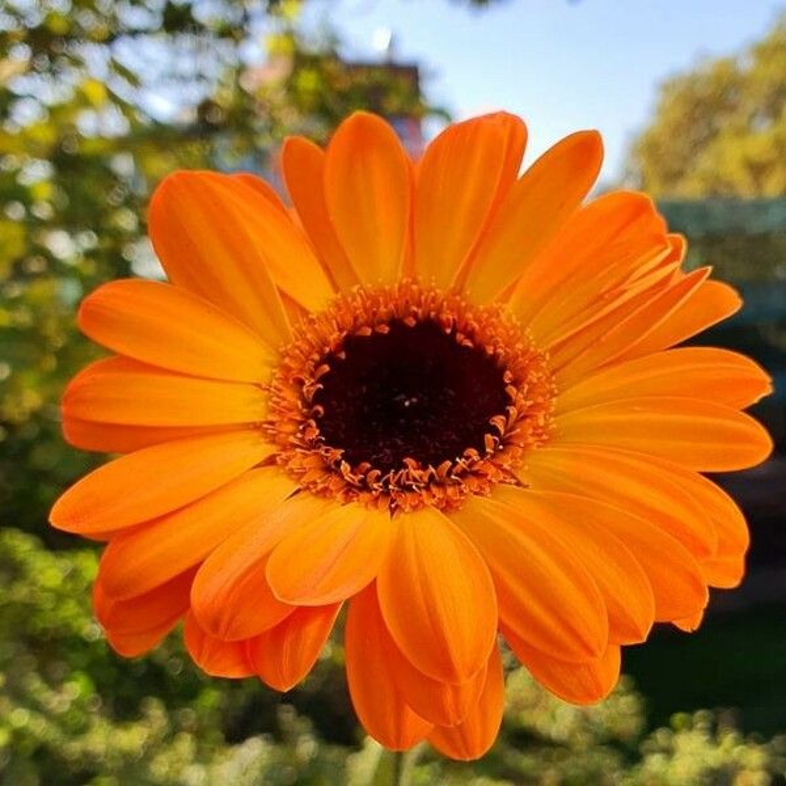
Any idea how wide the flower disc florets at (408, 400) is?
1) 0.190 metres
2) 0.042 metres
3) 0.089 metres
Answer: 2
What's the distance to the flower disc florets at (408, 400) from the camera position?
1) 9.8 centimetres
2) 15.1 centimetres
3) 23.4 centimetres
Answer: 3
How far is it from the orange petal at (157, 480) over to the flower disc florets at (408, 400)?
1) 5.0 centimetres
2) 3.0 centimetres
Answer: 1
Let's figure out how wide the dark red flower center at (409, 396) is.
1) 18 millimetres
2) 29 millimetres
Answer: 2
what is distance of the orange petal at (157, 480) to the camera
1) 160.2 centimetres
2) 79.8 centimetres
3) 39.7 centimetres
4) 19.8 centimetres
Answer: 4
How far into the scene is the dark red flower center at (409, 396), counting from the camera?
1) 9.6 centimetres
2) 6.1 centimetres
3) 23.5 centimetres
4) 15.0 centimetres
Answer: 3
